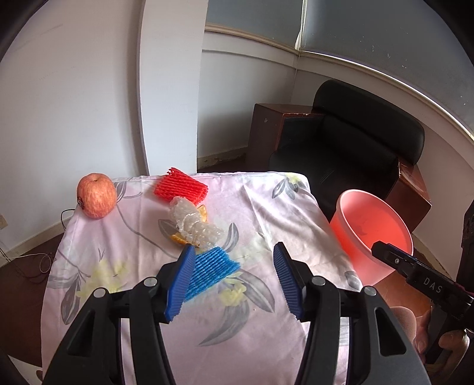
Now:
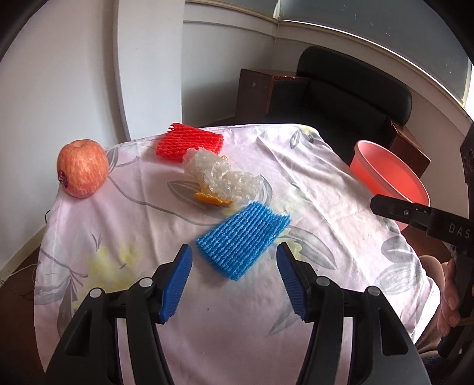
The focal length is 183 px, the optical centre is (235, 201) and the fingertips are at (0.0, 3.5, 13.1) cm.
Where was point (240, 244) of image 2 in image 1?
[194, 278]
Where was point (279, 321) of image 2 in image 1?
[210, 338]
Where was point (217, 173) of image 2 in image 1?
[188, 222]
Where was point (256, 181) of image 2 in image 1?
[216, 233]
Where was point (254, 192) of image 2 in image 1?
[213, 241]
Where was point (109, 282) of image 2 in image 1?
[105, 284]
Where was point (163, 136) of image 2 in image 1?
[162, 178]
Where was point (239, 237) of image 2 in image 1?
[196, 273]
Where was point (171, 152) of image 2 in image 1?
[165, 194]
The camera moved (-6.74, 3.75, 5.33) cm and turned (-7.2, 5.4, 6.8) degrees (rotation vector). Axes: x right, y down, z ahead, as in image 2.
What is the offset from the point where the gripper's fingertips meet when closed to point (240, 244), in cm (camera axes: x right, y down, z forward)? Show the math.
Match in image 1: (194, 278)
Lens distortion: small
Corrected for the turn = (194, 278) rotated by (7.2, -5.4, -6.8) degrees = (186, 259)
Shift in x = 186 - 240 = -54 px
Pixels from centre = 186 - 235 = -49 px
Depth = (focal length · move right - pixels from centre · move ahead) / shift = (183 · (-6.74) - (-49) · 5.33) / (-54) = (-1233.42 - (-261.17)) / (-54) = -972.25 / (-54) = 18.0 cm
Right of the camera ≈ 0.5 cm
Down from the camera ≈ 4.4 cm
Offset = (right, down, depth) - fingertips = (0.5, 4.4, 18.0) - (0.0, 3.5, 13.1) = (0.5, 0.9, 4.9) cm
Between the fingers? no
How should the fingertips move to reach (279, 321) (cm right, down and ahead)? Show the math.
Match in image 1: (210, 338)
Lens distortion: too large to triangulate
Estimated depth ≈ 13.2 cm
Right of the camera ≈ 3.9 cm
Down from the camera ≈ 10.6 cm
Offset = (right, down, depth) - fingertips = (3.9, 10.6, 13.2) - (0.0, 3.5, 13.1) = (3.9, 7.1, 0.1) cm
Between the fingers? no
